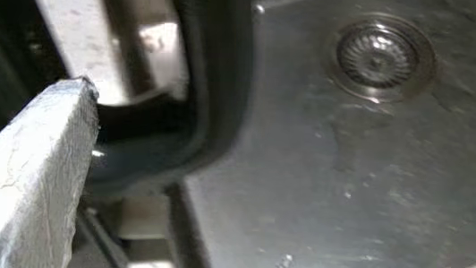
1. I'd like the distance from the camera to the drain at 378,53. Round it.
Approximately 62 centimeters.
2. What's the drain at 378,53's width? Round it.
Probably around 11 centimeters.
